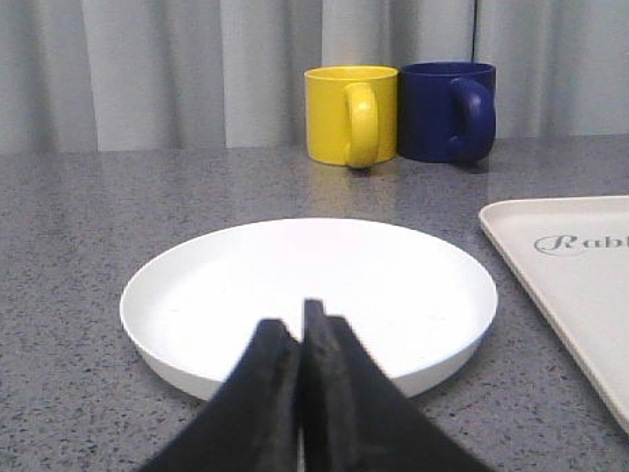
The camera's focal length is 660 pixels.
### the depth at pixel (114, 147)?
70.5 centimeters

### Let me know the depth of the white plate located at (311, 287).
38.1 centimeters

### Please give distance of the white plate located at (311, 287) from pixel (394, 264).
5.3 centimeters

